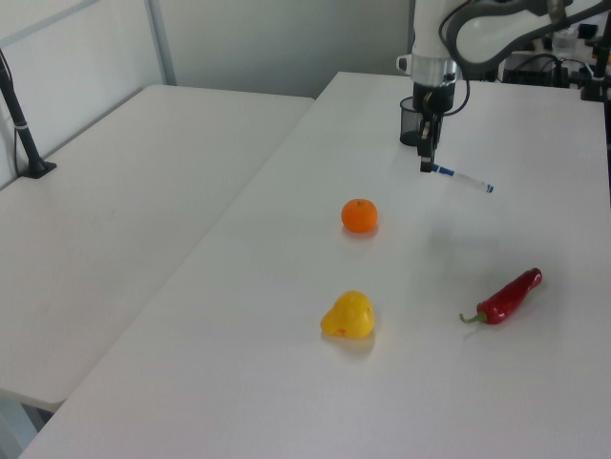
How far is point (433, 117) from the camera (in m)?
1.064
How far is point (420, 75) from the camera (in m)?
1.024
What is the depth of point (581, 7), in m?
0.817
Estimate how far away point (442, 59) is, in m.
0.996
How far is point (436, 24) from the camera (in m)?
0.966
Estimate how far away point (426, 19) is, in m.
0.971
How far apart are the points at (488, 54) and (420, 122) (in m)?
0.233
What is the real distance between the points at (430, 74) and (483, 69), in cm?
12.6
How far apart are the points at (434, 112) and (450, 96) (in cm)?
3.9
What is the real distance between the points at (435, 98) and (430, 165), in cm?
14.7
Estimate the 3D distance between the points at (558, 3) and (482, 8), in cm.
10.5
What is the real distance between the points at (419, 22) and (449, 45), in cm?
10.1
